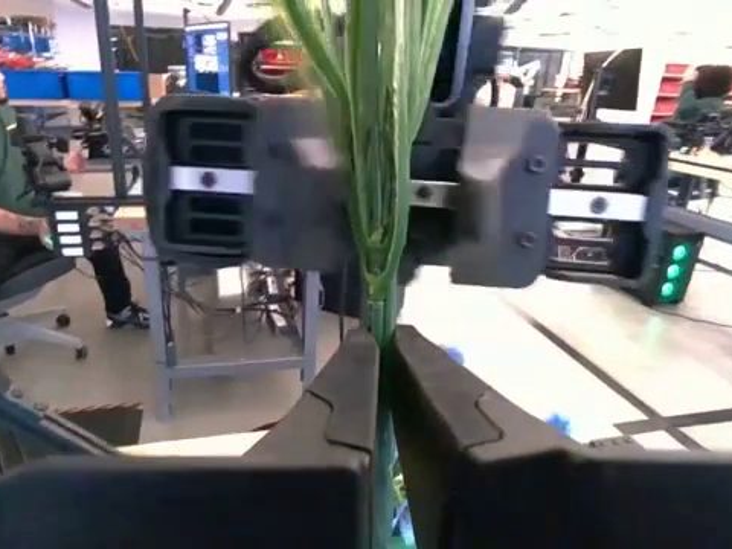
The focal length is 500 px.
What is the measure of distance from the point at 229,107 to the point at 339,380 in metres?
0.13

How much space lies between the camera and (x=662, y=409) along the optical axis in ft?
7.47

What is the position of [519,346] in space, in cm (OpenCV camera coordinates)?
(82.2, 39.1, 274.6)

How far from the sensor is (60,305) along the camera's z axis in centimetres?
263.9

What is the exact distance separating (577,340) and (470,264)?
2919 mm

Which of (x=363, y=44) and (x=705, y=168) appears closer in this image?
(x=363, y=44)

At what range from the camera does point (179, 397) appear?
1956 mm

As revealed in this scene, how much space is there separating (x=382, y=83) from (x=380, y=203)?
0.080 ft

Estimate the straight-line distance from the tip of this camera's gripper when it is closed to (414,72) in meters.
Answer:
0.06

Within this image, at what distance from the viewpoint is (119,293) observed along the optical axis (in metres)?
2.41

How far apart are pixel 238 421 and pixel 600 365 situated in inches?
72.32

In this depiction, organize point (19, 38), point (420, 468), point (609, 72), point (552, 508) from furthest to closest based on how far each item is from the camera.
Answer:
point (609, 72)
point (19, 38)
point (420, 468)
point (552, 508)

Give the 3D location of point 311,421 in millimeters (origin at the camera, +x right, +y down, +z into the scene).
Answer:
(-7, 19, 65)

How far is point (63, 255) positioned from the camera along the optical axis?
5.344ft

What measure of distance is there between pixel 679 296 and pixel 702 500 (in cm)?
382.7

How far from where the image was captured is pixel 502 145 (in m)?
0.17

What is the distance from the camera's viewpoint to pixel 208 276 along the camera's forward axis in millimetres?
2709

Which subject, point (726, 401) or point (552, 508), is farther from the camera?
point (726, 401)

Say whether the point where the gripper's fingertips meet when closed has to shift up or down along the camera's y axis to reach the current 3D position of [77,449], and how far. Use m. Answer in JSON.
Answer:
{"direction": "down", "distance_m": 0.131}

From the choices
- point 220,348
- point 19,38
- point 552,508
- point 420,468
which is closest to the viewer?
point 552,508

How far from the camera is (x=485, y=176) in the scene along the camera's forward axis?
0.554 ft

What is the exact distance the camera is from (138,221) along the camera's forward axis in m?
1.56

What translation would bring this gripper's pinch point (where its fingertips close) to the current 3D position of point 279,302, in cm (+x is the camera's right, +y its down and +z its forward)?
(-42.0, 11.7, 224.6)

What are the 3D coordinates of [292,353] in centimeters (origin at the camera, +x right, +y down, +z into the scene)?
(-30.9, 32.4, 202.3)

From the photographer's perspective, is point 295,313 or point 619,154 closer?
point 619,154

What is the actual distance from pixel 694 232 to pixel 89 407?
345.4 centimetres

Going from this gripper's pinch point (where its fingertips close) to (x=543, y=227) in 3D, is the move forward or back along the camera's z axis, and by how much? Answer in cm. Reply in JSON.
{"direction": "forward", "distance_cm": 5.8}
